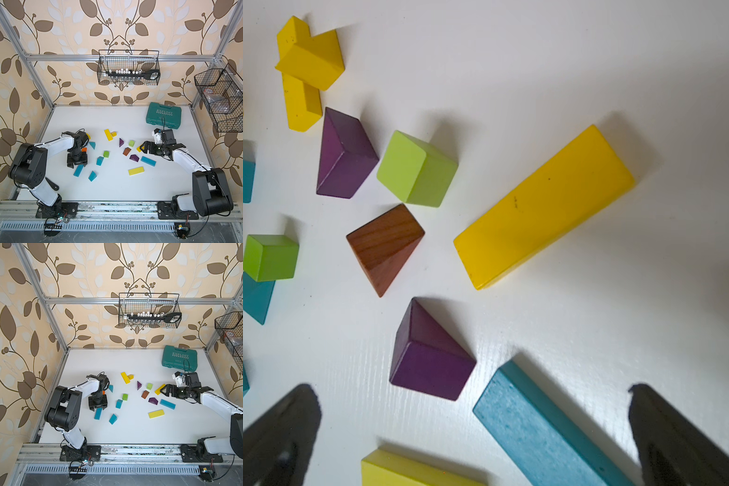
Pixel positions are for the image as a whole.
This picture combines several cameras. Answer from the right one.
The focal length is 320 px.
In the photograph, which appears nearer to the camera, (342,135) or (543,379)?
(543,379)

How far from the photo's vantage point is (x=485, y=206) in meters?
0.180

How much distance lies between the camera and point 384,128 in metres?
0.218

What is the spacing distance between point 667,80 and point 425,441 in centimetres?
22.5

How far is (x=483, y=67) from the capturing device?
0.180 meters

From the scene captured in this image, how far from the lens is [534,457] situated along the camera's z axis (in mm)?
152

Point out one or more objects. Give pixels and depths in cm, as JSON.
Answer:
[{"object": "flat yellow bar", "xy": [425, 485], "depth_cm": 18.4}, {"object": "purple wedge", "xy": [429, 354], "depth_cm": 17.2}]

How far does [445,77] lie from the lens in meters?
0.193

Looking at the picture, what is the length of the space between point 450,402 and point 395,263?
85 millimetres

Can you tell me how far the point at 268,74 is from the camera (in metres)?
0.295

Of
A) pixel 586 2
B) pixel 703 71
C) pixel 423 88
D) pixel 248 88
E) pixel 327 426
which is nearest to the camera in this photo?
pixel 703 71

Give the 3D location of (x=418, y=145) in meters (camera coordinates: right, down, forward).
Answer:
(-0.037, -0.049, 0.166)

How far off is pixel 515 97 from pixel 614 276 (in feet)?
0.330

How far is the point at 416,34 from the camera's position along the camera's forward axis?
20.4 centimetres

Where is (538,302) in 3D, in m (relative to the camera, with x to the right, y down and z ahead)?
(0.026, 0.028, 0.166)

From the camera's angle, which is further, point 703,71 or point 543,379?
point 543,379

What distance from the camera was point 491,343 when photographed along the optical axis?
0.179 metres
